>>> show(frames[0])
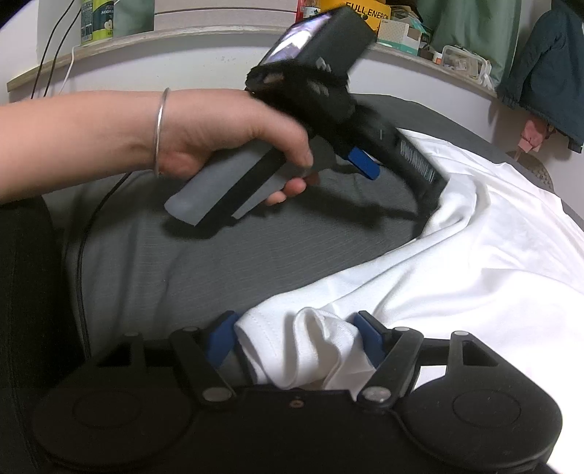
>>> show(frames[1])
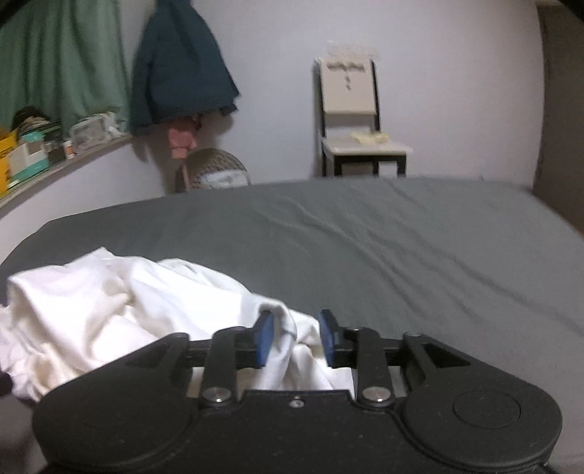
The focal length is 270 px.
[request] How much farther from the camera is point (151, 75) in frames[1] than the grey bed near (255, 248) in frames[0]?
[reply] 75.0cm.
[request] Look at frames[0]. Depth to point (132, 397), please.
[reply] 5.0cm.
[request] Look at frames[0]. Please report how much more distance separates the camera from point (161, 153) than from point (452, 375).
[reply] 7.9cm.
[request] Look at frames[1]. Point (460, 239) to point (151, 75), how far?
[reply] 139.3cm.
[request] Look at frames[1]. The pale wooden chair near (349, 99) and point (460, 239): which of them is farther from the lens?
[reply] The pale wooden chair near (349, 99).
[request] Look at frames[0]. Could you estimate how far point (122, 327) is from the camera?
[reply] 13.8cm.
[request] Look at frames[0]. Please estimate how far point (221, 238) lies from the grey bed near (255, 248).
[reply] 2.8cm.
